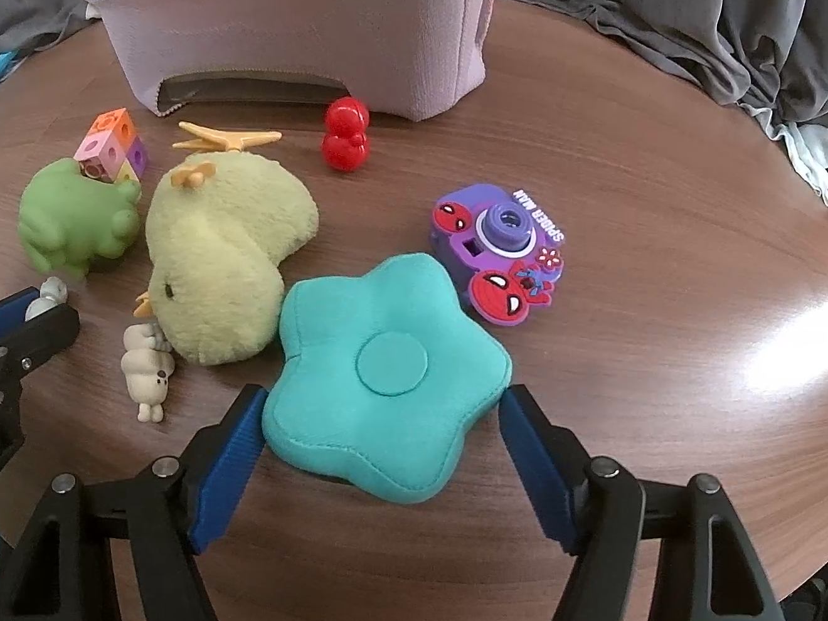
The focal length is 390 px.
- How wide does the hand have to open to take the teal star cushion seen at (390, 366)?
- It's about 6.8 centimeters across.
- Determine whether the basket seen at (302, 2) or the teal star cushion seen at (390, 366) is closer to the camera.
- The nearer one is the teal star cushion.
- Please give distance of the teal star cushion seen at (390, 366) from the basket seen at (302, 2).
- Somewhere around 15.9 centimeters.
